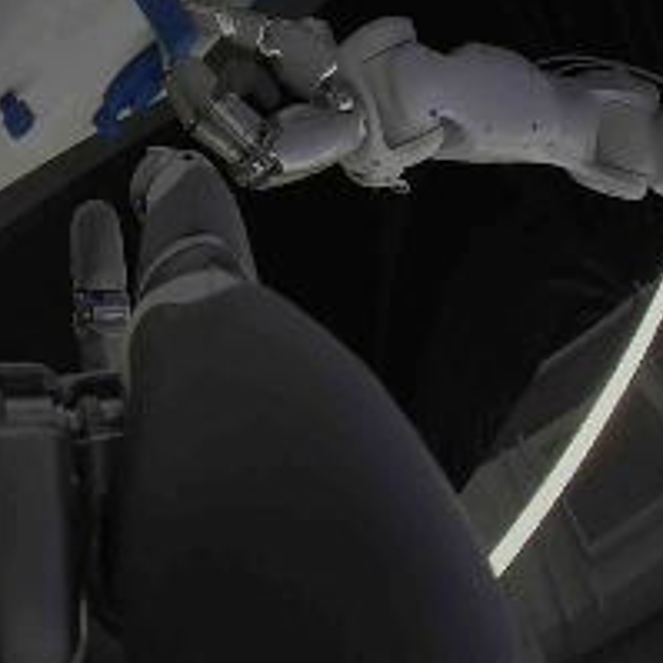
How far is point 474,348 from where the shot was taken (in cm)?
134.9

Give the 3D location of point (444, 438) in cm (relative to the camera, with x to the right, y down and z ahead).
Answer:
(35.6, 25.9, 139.6)

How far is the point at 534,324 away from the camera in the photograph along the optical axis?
1.46 m

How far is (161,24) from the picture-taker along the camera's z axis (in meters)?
0.15

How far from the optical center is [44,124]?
0.765ft

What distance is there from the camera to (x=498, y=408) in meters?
1.49

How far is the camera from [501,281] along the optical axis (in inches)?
52.33

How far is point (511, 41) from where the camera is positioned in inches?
44.64

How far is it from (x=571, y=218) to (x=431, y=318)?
1.953 feet

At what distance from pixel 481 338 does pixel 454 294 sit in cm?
17.8

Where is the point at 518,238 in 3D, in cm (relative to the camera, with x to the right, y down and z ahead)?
(56.1, -21.3, 131.3)

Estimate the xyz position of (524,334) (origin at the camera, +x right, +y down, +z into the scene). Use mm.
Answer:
(635, 10, 1451)

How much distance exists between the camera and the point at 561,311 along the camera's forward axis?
4.942 ft

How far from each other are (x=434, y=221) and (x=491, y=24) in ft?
1.50

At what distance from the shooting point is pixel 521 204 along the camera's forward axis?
4.213ft
